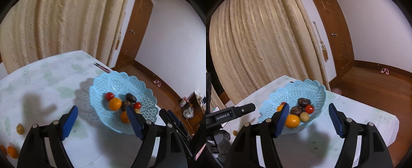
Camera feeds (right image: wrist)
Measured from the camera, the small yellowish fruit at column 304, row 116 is 19 centimetres away.
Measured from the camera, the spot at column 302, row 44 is 83 centimetres away.
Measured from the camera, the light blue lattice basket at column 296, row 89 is 31 centimetres away.
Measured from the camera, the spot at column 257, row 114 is 29 centimetres away.
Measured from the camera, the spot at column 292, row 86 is 31 centimetres away.
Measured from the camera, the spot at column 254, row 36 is 50 centimetres away.
